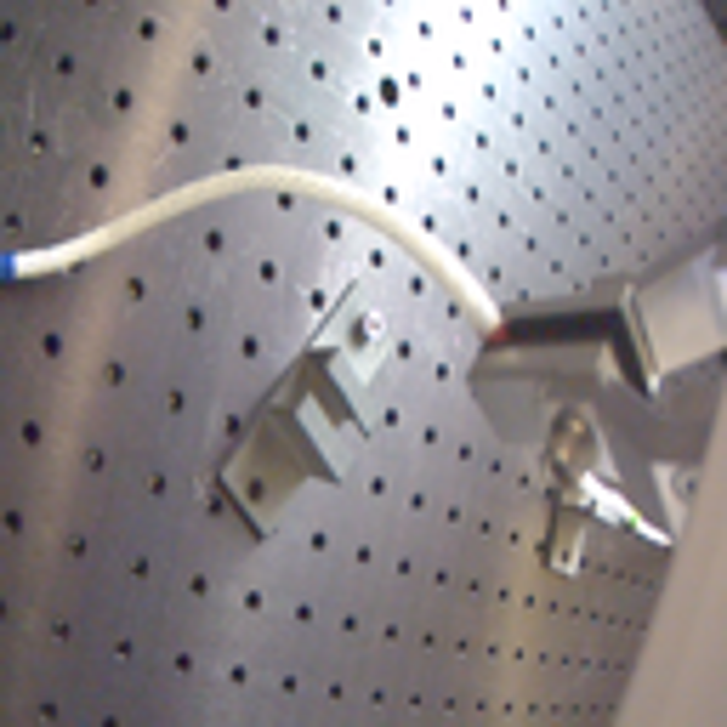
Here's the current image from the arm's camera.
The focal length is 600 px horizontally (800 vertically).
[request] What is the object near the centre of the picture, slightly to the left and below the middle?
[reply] It is a grey metal bracket with a raised, angular middle section.
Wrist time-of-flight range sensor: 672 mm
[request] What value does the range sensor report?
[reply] 672 mm
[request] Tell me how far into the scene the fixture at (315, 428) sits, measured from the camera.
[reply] Approximately 8.7 inches.
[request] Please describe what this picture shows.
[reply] The picture shows a perforated metal surface with a grey bracket fixed to it, a pale cable curving across it, and some metallic hardware on the right.
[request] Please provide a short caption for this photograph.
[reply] Bracket and cable on perforated metal surface
